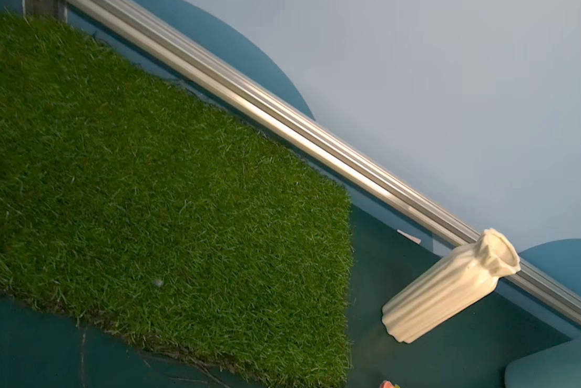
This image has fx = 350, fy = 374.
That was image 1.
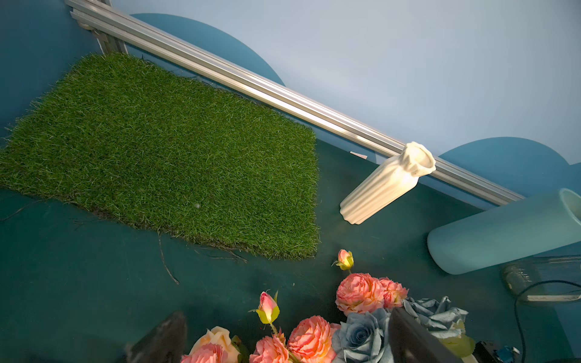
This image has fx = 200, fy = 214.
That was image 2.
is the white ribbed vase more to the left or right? Right
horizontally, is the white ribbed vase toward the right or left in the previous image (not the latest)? Right
